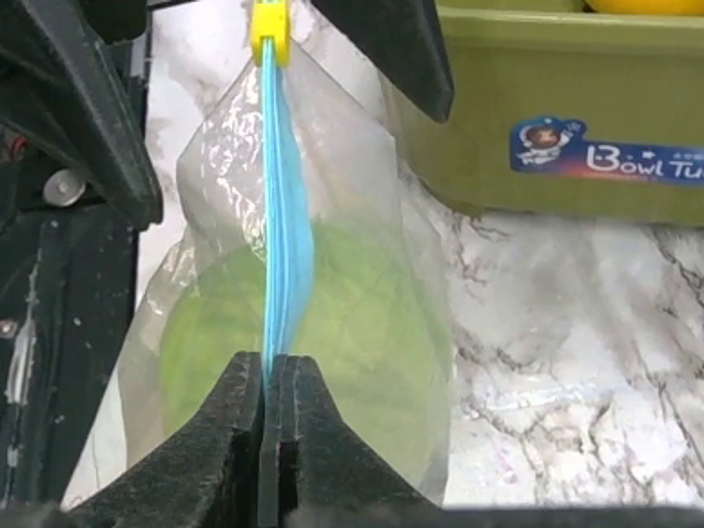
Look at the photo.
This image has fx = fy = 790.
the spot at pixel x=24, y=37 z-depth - 7.6 inches
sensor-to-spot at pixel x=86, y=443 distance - 16.2 inches
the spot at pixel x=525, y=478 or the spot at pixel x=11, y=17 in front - The spot at pixel x=11, y=17
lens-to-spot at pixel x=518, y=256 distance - 17.0 inches
